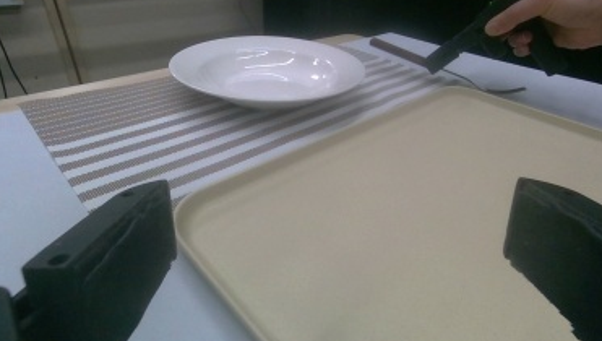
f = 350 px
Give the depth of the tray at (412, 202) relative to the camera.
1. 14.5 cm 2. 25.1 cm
2. 25.1 cm
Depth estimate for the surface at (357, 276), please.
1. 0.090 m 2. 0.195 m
2. 0.195 m
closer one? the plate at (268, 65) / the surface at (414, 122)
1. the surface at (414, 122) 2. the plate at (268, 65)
1. the surface at (414, 122)
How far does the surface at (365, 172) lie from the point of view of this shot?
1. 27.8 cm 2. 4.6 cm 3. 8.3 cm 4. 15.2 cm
1. 27.8 cm
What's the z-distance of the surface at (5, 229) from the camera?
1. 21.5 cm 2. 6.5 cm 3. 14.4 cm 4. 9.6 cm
1. 21.5 cm
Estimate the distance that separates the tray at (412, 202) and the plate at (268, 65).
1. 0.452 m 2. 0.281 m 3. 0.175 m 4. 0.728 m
2. 0.281 m
